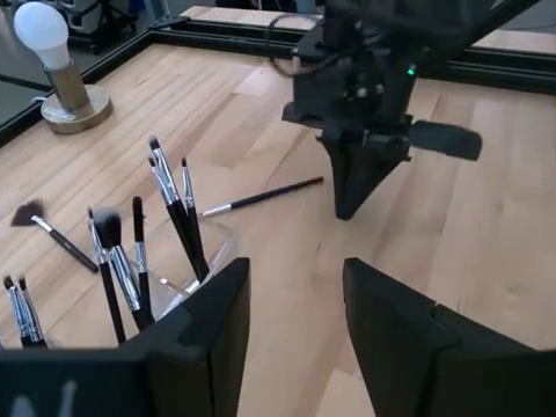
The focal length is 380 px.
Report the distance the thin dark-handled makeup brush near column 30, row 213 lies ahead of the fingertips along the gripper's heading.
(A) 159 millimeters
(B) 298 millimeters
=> B
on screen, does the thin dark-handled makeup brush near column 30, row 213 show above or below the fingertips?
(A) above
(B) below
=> A
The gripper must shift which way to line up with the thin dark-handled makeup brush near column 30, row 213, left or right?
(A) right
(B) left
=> B
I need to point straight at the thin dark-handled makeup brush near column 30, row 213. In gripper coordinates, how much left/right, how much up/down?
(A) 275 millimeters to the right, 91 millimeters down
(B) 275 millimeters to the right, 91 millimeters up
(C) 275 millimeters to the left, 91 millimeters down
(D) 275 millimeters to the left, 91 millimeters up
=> C
